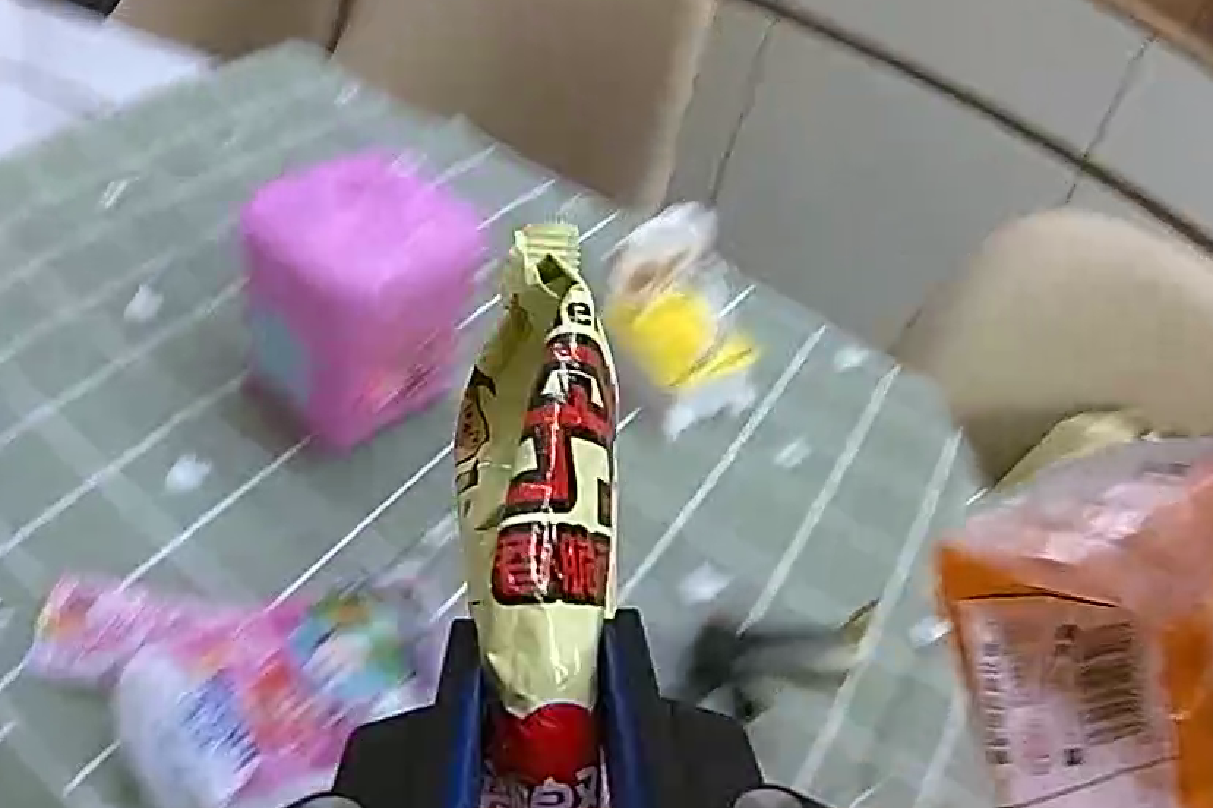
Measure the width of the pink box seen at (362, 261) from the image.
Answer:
around 8.9 centimeters
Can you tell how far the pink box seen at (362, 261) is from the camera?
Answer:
around 30.5 centimeters
